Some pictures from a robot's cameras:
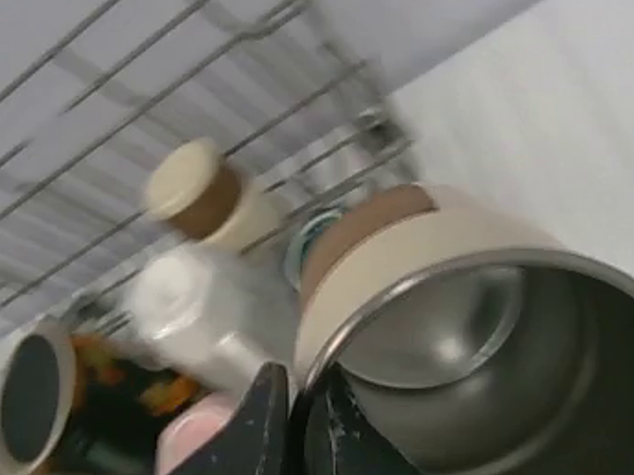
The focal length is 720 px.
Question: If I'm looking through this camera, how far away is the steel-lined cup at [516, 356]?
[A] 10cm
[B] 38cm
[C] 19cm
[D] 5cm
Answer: C

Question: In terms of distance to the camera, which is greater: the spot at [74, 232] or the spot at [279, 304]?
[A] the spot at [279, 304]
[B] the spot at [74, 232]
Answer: B

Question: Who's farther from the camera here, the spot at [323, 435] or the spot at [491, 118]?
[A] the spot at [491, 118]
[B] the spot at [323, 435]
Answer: A

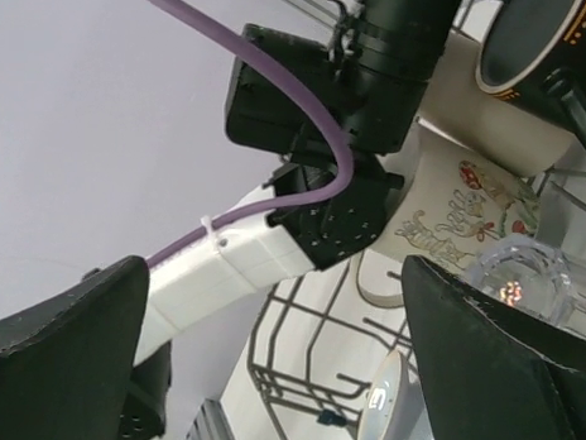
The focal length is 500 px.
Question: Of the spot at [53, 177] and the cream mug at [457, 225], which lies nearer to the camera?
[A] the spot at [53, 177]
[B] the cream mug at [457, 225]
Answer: B

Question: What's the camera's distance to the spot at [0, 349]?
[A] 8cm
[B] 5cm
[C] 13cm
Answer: A

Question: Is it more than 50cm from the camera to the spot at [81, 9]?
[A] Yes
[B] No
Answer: A

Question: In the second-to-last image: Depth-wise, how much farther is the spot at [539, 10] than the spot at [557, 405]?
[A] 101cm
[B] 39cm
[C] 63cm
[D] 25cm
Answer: B

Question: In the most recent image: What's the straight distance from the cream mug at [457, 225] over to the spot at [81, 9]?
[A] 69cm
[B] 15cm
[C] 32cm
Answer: A

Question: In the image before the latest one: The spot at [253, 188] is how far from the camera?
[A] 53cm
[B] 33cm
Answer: A

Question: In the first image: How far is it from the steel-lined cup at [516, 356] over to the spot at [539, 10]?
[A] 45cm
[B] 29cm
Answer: A

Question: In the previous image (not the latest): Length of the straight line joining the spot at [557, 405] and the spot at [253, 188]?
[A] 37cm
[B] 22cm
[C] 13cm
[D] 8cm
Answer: A

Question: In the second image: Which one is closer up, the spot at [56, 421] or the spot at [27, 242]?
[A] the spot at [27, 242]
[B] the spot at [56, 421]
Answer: B

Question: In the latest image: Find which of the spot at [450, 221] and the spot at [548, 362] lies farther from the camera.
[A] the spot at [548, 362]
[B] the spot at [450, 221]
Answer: B

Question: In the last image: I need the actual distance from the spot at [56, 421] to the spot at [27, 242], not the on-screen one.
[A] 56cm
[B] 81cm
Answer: B

